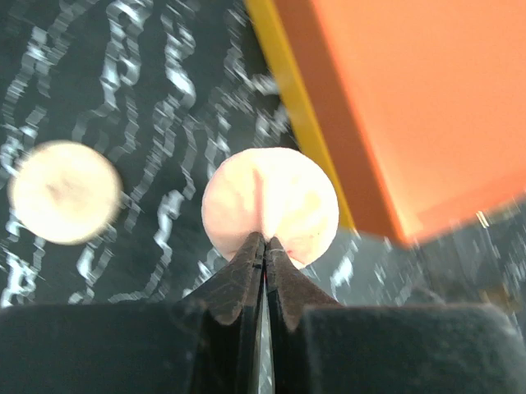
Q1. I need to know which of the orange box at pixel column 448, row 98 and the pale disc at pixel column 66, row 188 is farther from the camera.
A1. the pale disc

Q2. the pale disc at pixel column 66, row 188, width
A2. about 8.8 centimetres

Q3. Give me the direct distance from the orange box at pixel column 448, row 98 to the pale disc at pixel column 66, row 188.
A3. about 30.2 centimetres

